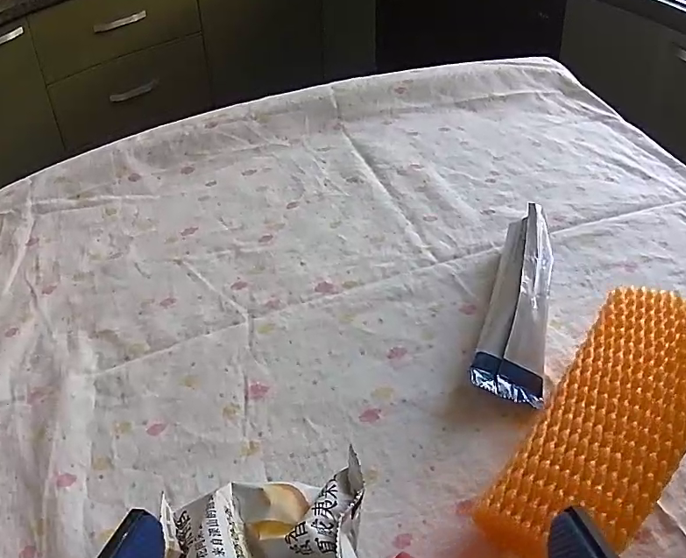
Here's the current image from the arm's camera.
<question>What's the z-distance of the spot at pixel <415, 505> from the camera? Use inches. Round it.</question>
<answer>approx. 8 in</answer>
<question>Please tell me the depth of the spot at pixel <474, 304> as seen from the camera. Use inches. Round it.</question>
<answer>approx. 11 in</answer>
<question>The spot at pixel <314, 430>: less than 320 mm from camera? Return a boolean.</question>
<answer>true</answer>
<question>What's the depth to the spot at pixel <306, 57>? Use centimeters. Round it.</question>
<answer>approx. 165 cm</answer>
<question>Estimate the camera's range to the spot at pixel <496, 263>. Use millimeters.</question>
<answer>approx. 308 mm</answer>
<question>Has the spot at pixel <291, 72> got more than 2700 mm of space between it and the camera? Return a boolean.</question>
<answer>false</answer>
